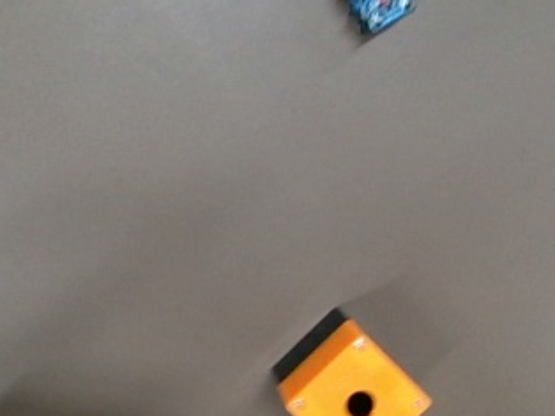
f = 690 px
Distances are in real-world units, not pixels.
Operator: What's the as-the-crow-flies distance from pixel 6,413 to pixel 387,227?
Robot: Roughly 12.3 in
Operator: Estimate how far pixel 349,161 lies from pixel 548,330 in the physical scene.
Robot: Roughly 8.7 in
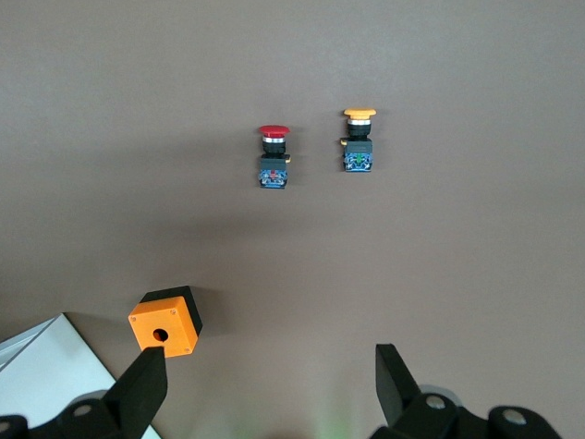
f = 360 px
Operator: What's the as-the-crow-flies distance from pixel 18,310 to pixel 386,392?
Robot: Roughly 25.1 in
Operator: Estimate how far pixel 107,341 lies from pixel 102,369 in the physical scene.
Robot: Roughly 2.0 in
